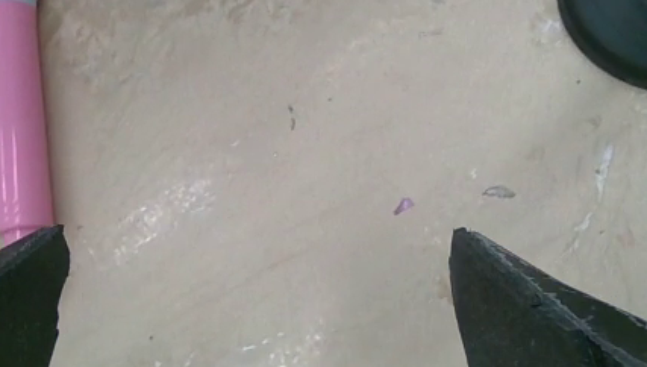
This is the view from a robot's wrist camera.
The estimated depth of pixel (x=255, y=34) from the camera is 36.2 cm.
A straight line from pixel (x=114, y=184) to pixel (x=441, y=216) would be 17.9 cm long.
Of pixel (x=482, y=360) and pixel (x=114, y=184), nearest the camera position is pixel (x=482, y=360).
The estimated distance from pixel (x=296, y=12) to pixel (x=255, y=34) is 2.6 cm.
Between pixel (x=296, y=12) and pixel (x=644, y=235), the object deeper in the scene is pixel (x=296, y=12).
